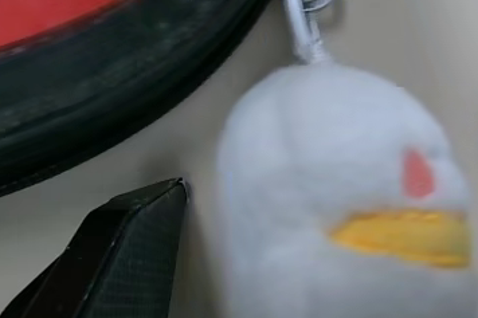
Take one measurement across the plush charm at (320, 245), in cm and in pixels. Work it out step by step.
Real span ≈ 3.9 cm
Endpoints: (226, 255), (469, 230)
Apparent span = sqrt((469 - 226)^2 + (255 - 230)^2) = 244 px
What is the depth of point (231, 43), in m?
0.110
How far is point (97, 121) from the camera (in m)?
0.094
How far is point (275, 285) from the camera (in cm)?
7.7
